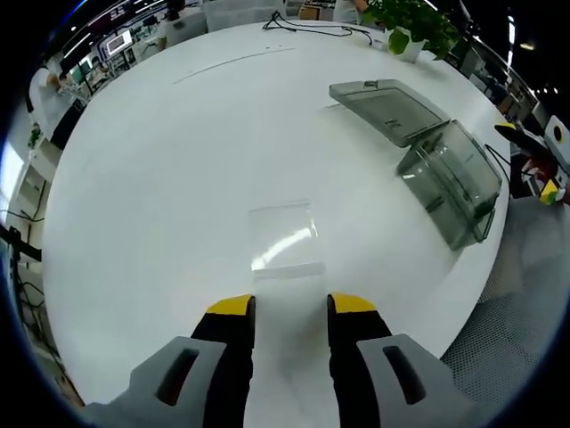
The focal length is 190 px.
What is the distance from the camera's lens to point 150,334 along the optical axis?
0.099 meters

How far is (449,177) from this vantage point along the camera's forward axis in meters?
0.174

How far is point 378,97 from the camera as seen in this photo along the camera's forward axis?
0.624ft

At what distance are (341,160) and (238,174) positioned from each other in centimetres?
9.9

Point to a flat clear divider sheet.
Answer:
(283,236)

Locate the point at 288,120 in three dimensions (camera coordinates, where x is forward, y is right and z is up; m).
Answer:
(0.195, -0.002, 0.104)

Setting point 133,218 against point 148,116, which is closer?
point 133,218

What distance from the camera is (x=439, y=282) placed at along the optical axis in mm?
125

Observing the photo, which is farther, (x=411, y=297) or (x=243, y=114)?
(x=243, y=114)

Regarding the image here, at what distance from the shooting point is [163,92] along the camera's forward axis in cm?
24.2

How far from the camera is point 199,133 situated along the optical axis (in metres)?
0.185

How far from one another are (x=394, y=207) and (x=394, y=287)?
2.84 inches

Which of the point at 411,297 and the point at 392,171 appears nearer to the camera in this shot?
the point at 411,297

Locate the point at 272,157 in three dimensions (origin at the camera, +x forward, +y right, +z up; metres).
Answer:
(0.171, -0.017, 0.052)

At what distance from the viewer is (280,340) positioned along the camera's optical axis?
10.9 cm

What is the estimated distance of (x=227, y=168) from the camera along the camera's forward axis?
0.165m

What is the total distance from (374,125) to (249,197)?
0.142 m

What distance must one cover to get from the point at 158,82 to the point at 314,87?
358 millimetres
